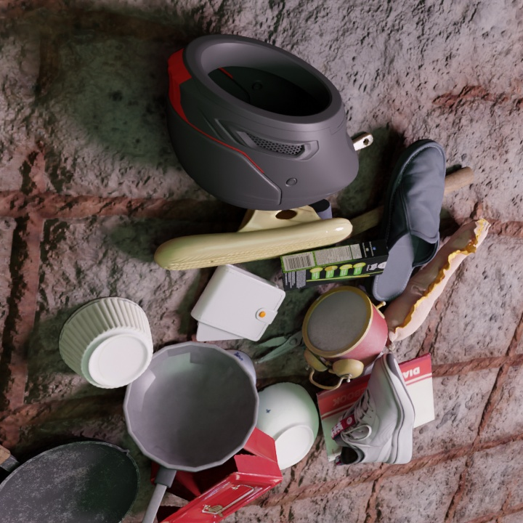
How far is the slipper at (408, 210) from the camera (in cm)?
100.4
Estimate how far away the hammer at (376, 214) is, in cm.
104.0
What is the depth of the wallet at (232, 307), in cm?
94.7
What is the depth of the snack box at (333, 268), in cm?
94.8
